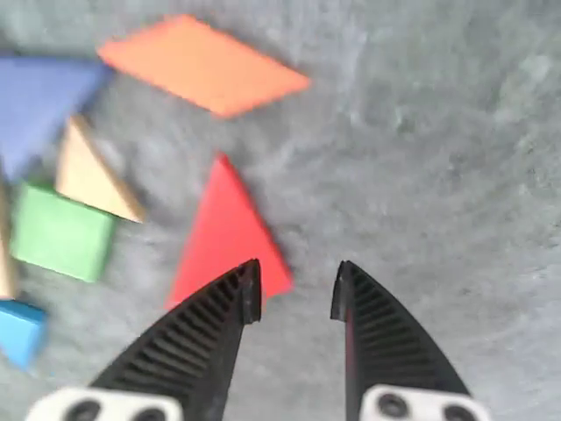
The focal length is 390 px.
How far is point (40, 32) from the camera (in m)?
0.15
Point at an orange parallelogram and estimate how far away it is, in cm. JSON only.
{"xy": [203, 63], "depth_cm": 14.5}
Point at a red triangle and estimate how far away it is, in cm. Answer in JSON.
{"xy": [223, 237], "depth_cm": 17.7}
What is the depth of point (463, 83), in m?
0.15
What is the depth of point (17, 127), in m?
0.15
